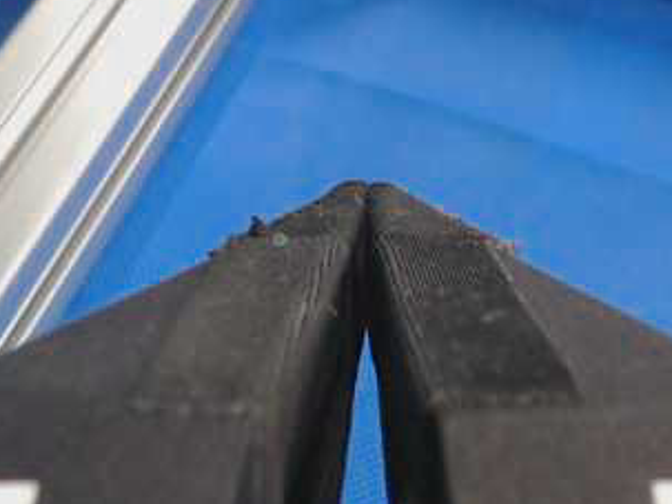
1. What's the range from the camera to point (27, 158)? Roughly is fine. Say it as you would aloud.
twenty-seven centimetres
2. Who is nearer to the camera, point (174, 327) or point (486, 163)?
point (174, 327)
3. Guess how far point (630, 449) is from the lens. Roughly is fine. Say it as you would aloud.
seven centimetres
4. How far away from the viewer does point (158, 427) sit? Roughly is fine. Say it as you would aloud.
eight centimetres
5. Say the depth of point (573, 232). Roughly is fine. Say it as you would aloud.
twenty-nine centimetres
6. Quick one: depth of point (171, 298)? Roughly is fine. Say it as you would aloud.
ten centimetres
